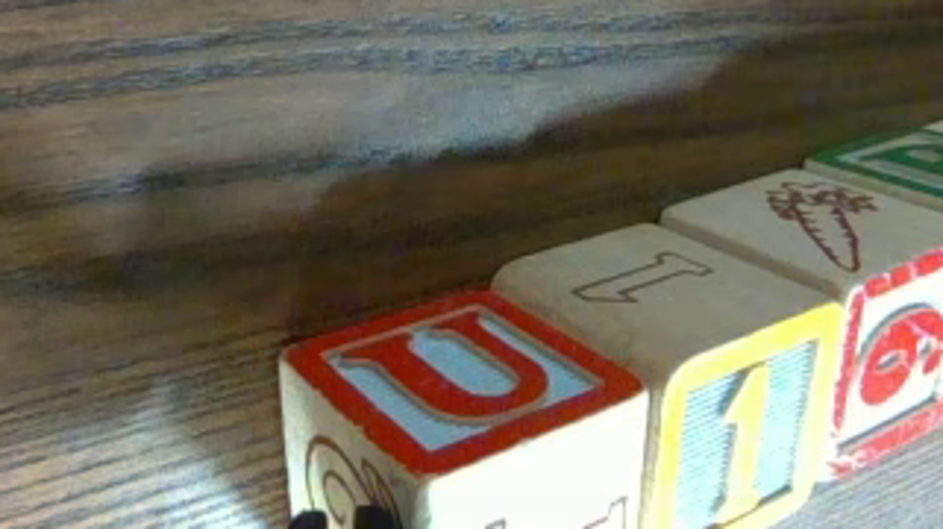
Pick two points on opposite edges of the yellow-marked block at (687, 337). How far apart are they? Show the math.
Real span ≈ 4.1 cm
Opposite edges: (632, 228), (780, 522)
Apparent span = √((780 - 632)² + (522 - 228)²) = 329 px
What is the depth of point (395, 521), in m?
0.092
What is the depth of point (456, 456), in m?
0.090
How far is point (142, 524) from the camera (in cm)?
11.0
